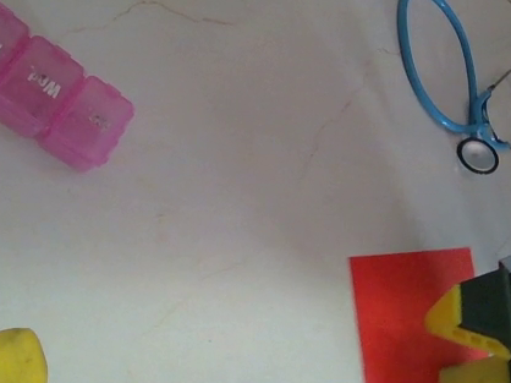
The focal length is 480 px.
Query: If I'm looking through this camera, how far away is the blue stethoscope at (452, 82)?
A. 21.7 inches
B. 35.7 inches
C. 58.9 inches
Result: A
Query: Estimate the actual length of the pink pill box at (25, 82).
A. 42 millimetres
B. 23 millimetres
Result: A
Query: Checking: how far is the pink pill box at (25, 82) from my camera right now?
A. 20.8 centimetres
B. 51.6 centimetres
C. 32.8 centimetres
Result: A
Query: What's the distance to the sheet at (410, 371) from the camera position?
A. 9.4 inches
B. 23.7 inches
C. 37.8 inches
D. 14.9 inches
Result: D
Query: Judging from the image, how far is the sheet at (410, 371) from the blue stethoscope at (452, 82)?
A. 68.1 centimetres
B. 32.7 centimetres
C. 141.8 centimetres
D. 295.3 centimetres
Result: B
